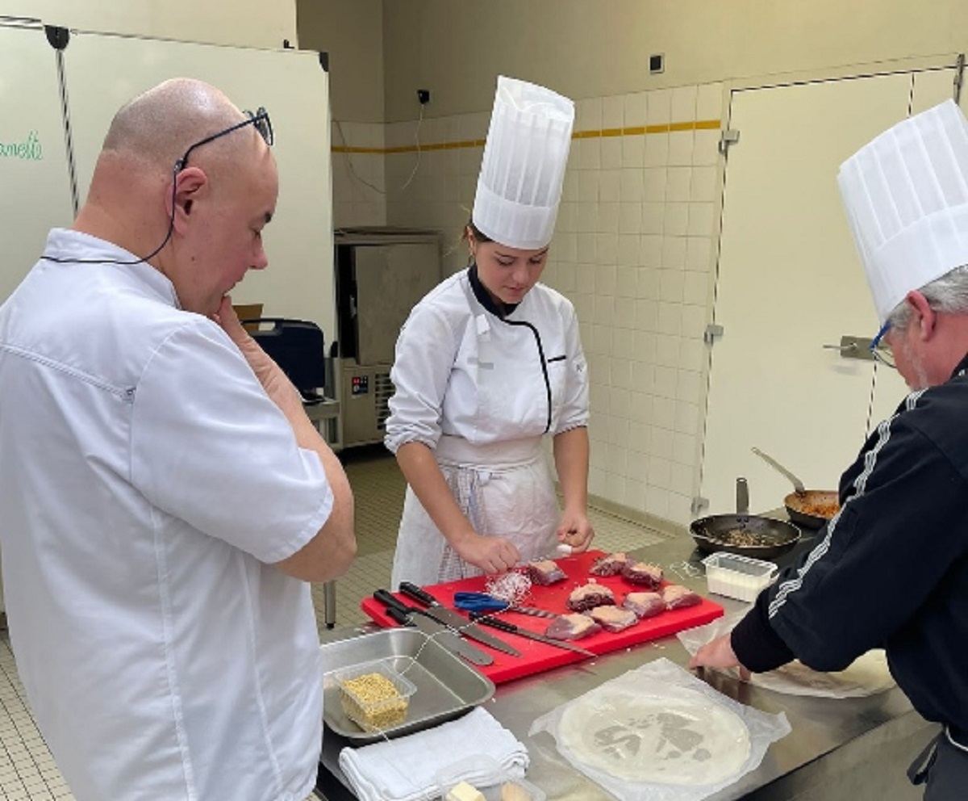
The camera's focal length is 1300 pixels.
In this picture, how far from the camera is the metal baking tray? A rough figure will do. Answer: ~2.1m
length the tall white chef hat at (523, 165) please
A rough figure will do. Answer: ~0.3m
Which one is more in the foreground, the tall white chef hat at (523, 165) or the chef knife at (527, 632)? Answer: the chef knife
